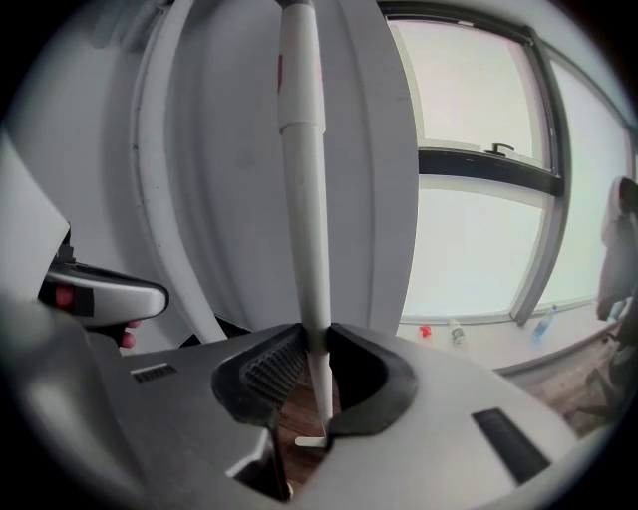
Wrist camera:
Length of the straight line joining the white broom handle at column 301, row 180 and the spot at pixel column 379, row 242 in mm? Tell me briefly.
=> approx 310 mm
i need the depth for the white broom handle at column 301, row 180
Measure in mm. Tell me briefly.
=> I'd say 72 mm.
Which is closer to the camera if you compare the spot at pixel column 182, row 280 and the spot at pixel column 433, row 219? Tell me briefly.
=> The spot at pixel column 182, row 280 sits closer.
How far into the scene is the spot at pixel column 379, row 242, counting from the camera in mm? Tell me briefly.
=> Somewhere near 342 mm.
What distance is there between the spot at pixel column 433, row 219 and the spot at pixel column 384, row 253 in mm? Tell me briefly.
=> Looks like 400 mm.
Find the real distance, not the image one, between the spot at pixel column 378, row 185 and the spot at pixel column 345, row 221. Measure in mm. Tell me briefly.
=> Approximately 112 mm.
What is the depth value of the spot at pixel column 384, row 253 in mm? Tell me briefly.
=> Somewhere near 348 mm.
